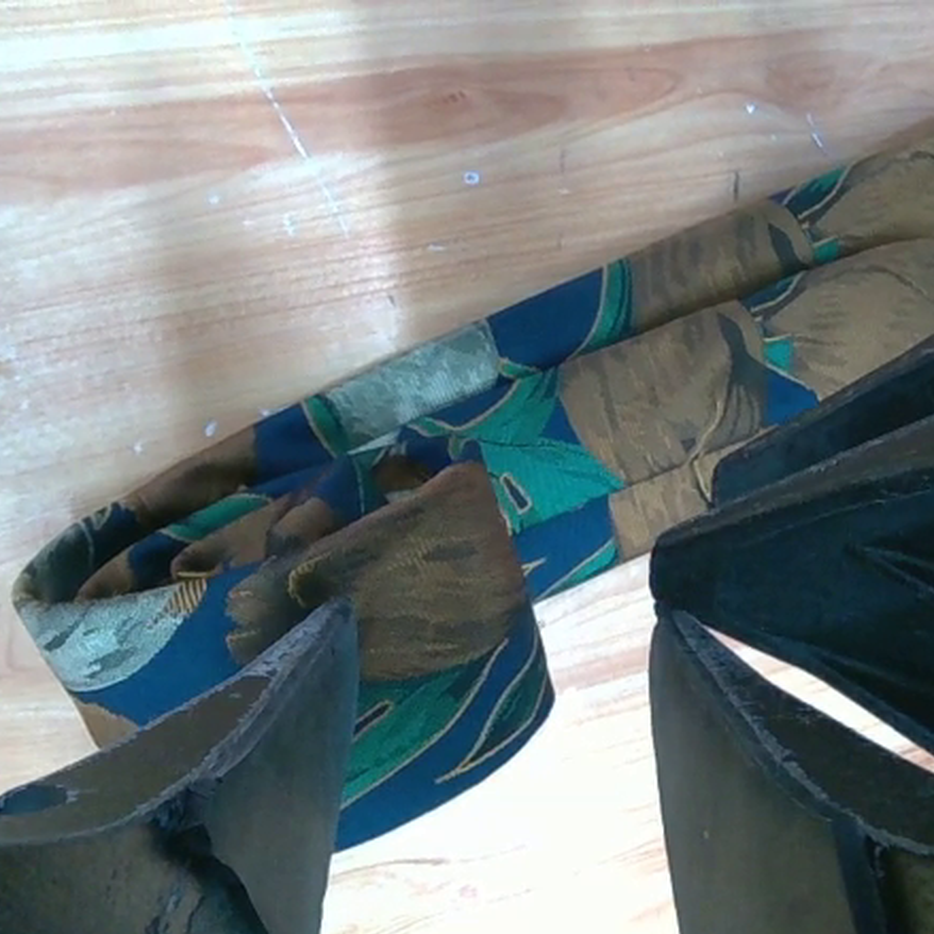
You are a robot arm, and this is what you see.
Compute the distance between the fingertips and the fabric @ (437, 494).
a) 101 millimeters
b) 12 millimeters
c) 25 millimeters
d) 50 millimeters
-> c
